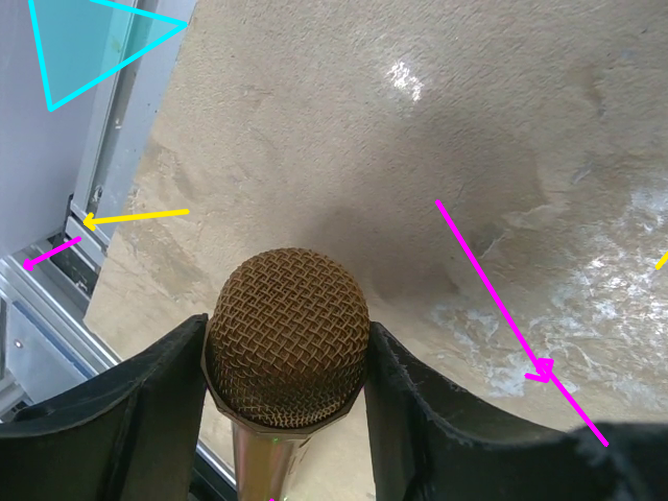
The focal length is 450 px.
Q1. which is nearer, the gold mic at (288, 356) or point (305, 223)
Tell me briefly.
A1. Pretty sure it's the gold mic at (288, 356).

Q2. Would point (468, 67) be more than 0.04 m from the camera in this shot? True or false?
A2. true

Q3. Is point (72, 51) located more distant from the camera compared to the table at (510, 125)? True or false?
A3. true

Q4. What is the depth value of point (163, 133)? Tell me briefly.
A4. The camera is 0.169 m from point (163, 133).

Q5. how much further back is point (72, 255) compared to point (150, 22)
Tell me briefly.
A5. 0.144 m, approximately.

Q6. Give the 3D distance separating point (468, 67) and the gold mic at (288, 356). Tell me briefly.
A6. Straight line: 0.085 m.

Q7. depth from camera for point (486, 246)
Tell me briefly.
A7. About 0.128 m.

